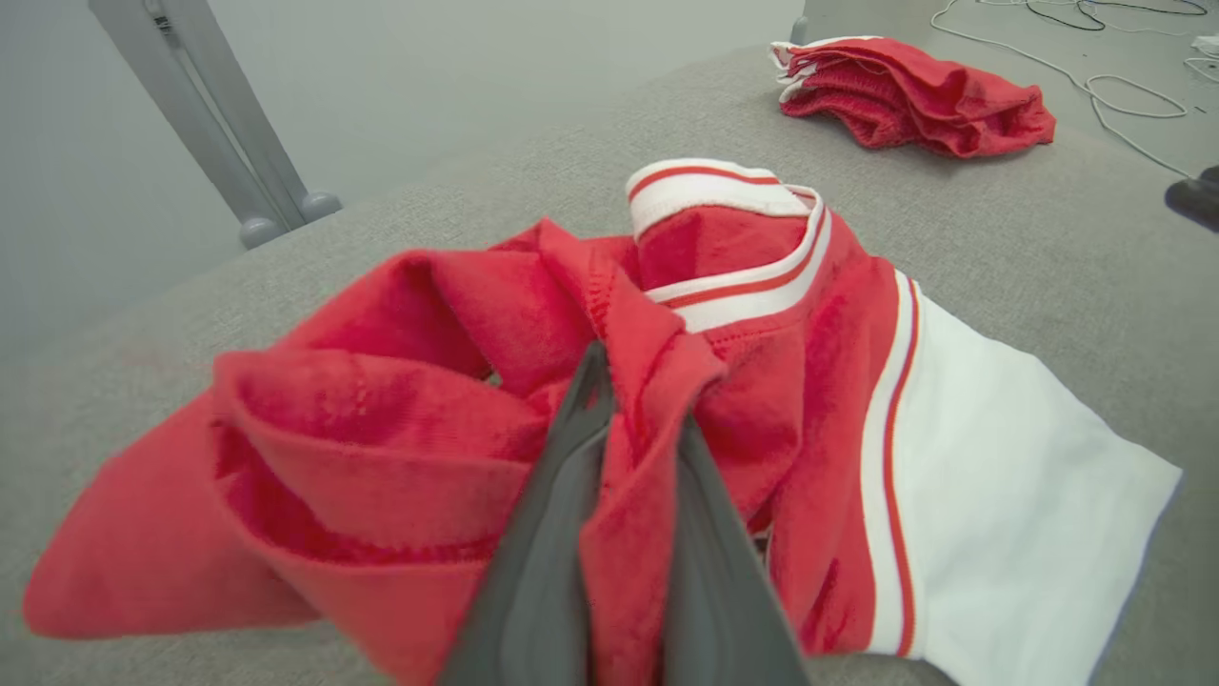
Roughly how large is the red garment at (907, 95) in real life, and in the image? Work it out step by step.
Real span ≈ 19.3 cm
Edges: (780, 82), (1047, 111)
Span in the image = sqrt((1047 - 780)^2 + (111 - 82)^2) = 269 px
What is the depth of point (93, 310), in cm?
43.9
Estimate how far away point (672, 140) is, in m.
0.33
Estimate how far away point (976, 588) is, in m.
0.14
